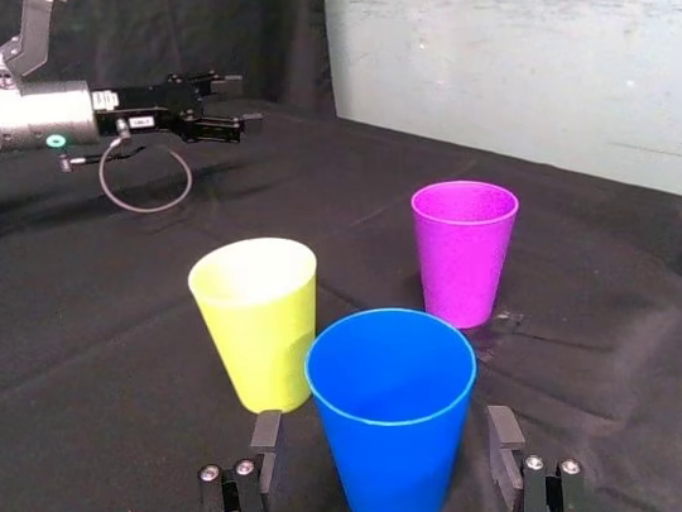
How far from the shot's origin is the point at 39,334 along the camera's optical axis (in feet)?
1.162

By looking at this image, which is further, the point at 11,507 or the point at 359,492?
the point at 11,507

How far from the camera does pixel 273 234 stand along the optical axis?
0.463m

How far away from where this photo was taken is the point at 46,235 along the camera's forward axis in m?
0.499

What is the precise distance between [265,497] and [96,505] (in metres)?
0.134

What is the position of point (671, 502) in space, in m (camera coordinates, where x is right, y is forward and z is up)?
(0.144, 0.208, -0.107)

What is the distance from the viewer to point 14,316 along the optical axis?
37.6 centimetres

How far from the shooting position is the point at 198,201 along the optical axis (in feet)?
1.793

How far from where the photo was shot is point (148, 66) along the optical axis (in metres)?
0.870

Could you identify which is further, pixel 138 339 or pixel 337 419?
pixel 138 339

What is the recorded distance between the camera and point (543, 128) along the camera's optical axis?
0.825 m

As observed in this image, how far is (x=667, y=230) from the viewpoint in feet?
1.350

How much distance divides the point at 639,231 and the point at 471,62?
57.5 centimetres

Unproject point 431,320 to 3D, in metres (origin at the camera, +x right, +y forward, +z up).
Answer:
(0.036, 0.198, -0.026)

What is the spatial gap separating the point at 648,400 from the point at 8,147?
517 mm

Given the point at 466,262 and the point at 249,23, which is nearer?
the point at 466,262

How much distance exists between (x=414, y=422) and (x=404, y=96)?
96.9 centimetres
